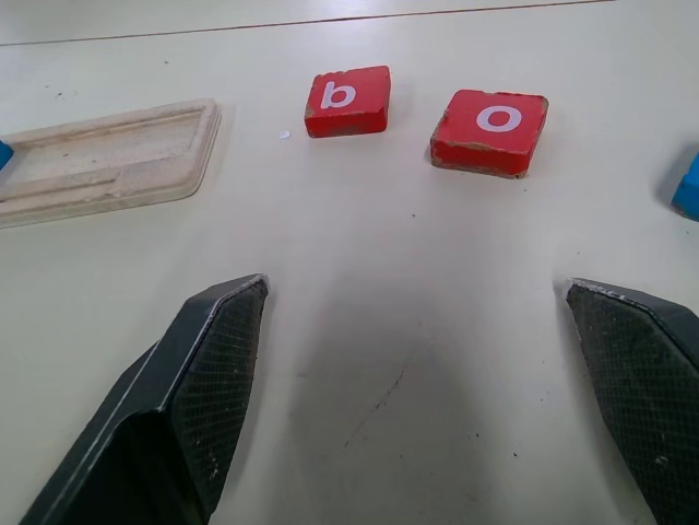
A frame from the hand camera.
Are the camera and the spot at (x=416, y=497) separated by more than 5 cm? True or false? True
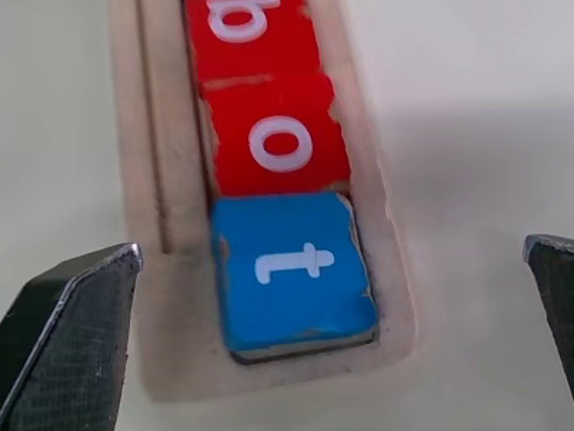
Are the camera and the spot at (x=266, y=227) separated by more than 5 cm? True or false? True
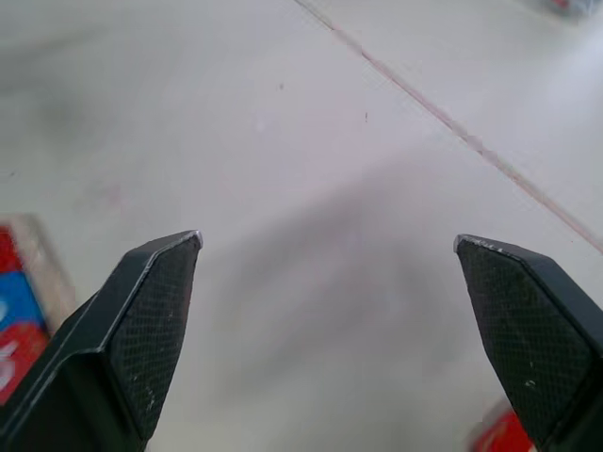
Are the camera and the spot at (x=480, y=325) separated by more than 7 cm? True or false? True
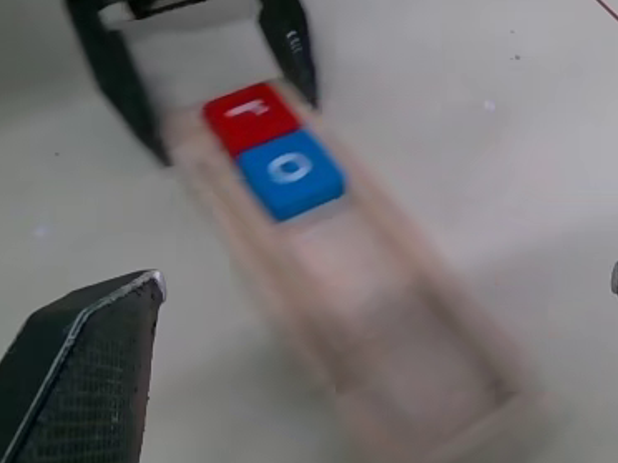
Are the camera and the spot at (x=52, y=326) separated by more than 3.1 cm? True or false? True
